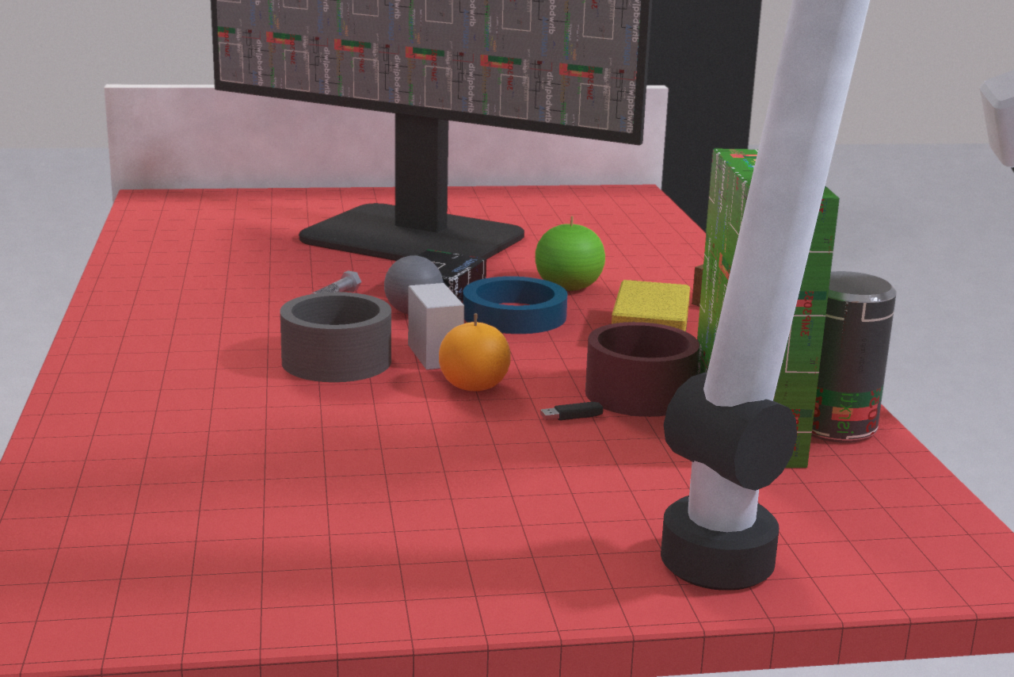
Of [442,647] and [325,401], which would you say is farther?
[325,401]

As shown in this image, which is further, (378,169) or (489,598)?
(378,169)

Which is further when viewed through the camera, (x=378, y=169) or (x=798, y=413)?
(x=378, y=169)

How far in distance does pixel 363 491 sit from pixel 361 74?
2.239ft

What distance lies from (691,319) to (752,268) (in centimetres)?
51.8

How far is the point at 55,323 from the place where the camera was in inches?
144.29

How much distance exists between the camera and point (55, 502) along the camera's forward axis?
3.050 ft

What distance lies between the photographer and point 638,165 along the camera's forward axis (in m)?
1.82

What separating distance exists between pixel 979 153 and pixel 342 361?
544.1 centimetres

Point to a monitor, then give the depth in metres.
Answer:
(437, 83), 1.468 metres

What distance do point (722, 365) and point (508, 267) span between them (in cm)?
65.5

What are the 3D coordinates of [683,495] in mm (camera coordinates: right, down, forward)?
(126, 112, 967)

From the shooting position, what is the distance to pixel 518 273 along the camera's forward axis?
4.723 ft

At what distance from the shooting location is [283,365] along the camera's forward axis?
1166 mm

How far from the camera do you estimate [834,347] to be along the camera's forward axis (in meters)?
1.03

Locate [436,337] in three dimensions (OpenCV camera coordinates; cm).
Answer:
(-6.0, -0.1, 116.7)

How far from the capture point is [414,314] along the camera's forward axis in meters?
1.20

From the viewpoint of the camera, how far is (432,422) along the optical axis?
107.3 centimetres
